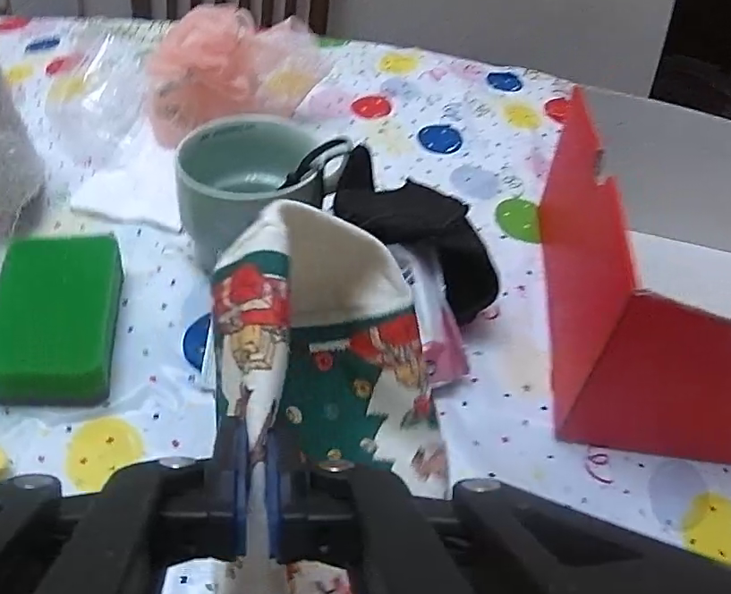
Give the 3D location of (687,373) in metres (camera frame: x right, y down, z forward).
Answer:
(0.149, 0.035, 0.279)

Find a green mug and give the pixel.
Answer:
[240, 187]

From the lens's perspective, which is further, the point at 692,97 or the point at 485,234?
the point at 692,97

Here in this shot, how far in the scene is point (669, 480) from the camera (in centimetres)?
31.8

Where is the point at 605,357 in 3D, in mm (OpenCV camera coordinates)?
(107, 27, 283)

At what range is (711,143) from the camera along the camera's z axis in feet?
1.338

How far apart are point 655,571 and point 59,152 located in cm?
50.1

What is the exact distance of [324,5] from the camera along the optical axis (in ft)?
3.725

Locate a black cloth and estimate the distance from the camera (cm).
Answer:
(414, 224), 34.8 cm

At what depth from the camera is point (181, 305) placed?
0.367 metres

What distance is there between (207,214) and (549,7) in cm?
111.7

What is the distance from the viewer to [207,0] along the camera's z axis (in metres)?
1.226

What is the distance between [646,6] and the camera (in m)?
1.182

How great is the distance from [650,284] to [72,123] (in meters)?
0.461

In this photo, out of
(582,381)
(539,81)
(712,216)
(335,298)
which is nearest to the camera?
(335,298)

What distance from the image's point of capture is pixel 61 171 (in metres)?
0.451

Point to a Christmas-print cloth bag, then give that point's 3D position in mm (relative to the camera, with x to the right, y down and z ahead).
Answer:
(325, 330), at (-11, 9, 176)

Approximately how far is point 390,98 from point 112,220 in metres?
0.272

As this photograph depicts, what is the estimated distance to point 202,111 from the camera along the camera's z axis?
469 millimetres

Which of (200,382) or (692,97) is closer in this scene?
(200,382)

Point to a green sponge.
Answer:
(54, 316)
